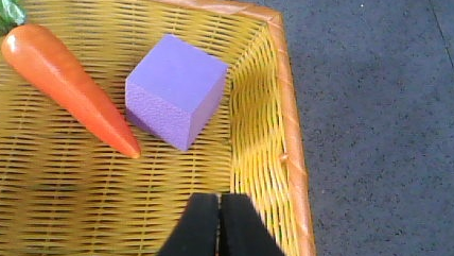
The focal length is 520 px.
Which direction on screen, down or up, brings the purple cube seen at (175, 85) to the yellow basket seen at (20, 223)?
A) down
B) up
A)
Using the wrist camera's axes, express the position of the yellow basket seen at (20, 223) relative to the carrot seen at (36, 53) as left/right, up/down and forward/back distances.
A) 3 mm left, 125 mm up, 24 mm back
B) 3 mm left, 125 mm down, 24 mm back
B)
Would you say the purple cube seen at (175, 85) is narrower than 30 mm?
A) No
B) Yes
A)
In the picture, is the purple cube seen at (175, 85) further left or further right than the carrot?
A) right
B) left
A)
